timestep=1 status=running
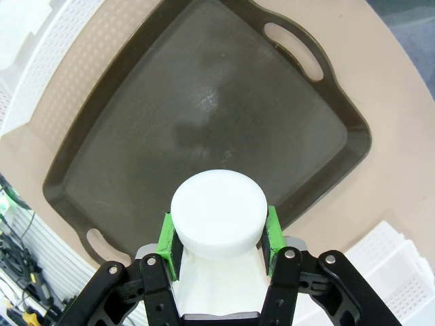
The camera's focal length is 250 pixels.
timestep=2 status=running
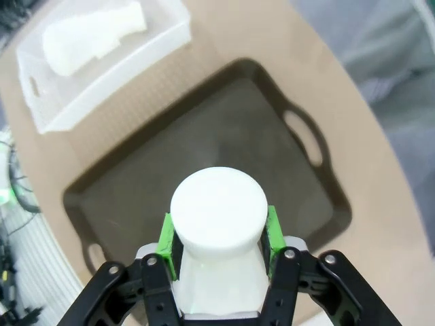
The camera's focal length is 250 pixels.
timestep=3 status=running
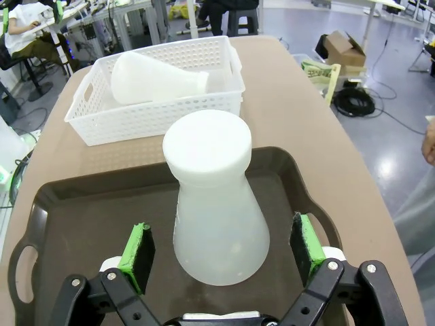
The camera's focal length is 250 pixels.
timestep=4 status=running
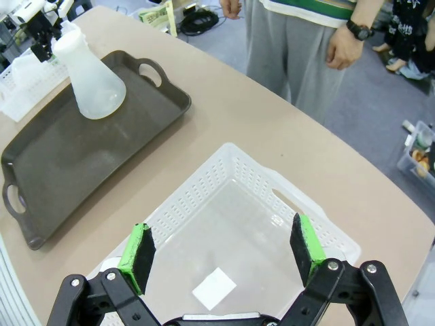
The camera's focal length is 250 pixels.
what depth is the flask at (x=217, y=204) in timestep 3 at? 152 mm.
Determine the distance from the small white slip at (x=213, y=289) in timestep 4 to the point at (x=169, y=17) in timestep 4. 1914 mm.
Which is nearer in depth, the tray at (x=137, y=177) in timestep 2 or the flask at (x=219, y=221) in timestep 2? The flask.
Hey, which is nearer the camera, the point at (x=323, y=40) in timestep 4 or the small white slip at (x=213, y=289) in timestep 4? The small white slip at (x=213, y=289) in timestep 4.
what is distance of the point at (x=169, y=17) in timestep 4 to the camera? 1636 mm.
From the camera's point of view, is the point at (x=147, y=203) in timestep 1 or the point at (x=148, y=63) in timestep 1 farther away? The point at (x=147, y=203) in timestep 1.
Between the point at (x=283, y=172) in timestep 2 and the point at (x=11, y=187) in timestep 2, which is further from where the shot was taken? The point at (x=11, y=187) in timestep 2.
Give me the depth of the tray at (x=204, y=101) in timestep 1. 275 mm.
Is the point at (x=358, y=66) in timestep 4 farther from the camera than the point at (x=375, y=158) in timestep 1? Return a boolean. True
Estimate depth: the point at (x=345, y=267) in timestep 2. 88 mm.
